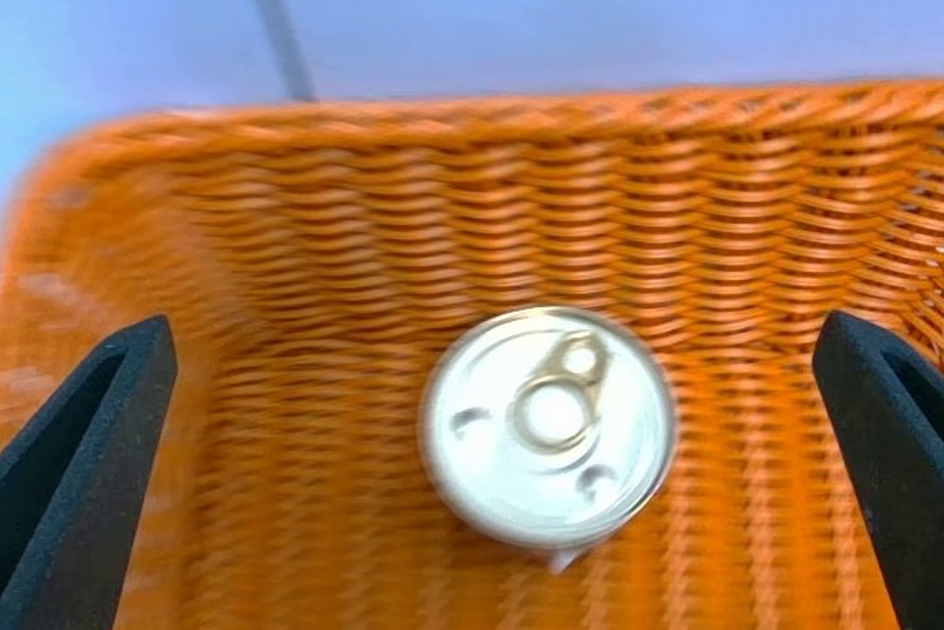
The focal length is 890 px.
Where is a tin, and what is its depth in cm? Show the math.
Location: (550, 405)
Edge pixels: (458, 515), (636, 337)
Apparent span = sqrt((636 - 458)**2 + (515 - 337)**2) = 252 px
Real span ~ 7.0 cm
Distance = focal length * real span / apparent span = 890 * 7.0 / 252 = 24.7 cm
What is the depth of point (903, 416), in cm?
9.8
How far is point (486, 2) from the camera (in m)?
0.212
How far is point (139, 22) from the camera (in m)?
0.222
